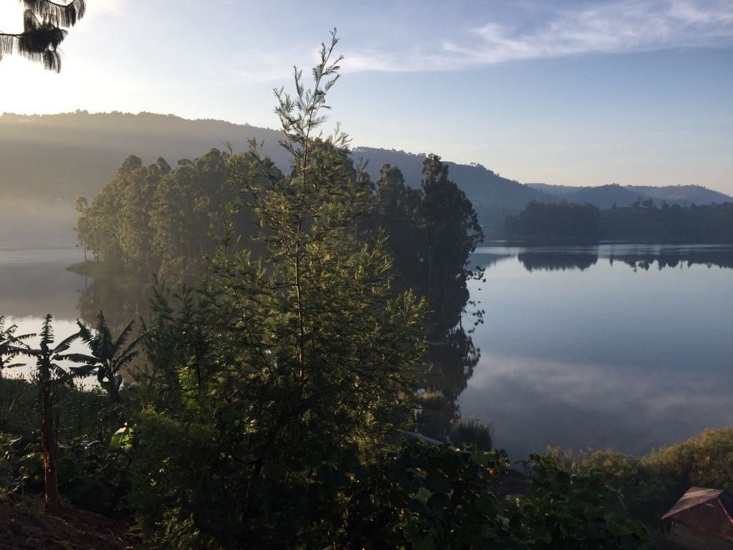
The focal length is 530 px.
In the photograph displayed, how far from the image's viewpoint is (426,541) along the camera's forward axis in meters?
4.07

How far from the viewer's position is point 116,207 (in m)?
71.6

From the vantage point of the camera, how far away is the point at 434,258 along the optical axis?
53969 mm

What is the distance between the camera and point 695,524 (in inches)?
564

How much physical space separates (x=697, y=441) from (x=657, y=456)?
1.51 metres

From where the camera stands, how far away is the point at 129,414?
844 cm

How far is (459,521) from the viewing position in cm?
426

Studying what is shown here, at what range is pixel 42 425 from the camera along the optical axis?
5.99 meters

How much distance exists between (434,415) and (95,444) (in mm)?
19528

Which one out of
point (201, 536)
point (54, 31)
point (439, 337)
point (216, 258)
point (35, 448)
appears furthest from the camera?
point (439, 337)

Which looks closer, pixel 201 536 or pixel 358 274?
pixel 201 536

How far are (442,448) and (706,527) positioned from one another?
45.0 ft

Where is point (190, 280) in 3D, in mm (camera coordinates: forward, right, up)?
(52469, -17610, -536)

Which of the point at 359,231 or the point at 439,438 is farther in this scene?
the point at 359,231

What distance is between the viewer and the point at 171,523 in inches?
181

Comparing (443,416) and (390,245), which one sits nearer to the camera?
(443,416)

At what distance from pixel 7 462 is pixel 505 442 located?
20151mm

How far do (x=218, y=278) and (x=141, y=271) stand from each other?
6603 centimetres

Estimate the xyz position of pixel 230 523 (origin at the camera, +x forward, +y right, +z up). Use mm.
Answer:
(4395, -1140, -2079)

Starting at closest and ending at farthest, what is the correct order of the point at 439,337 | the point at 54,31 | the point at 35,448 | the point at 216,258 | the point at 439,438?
the point at 216,258 → the point at 35,448 → the point at 54,31 → the point at 439,438 → the point at 439,337

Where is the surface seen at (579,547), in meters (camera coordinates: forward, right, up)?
(3.81, 1.54, -1.97)

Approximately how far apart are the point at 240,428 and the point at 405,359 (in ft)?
6.18

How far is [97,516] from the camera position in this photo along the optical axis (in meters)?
6.80
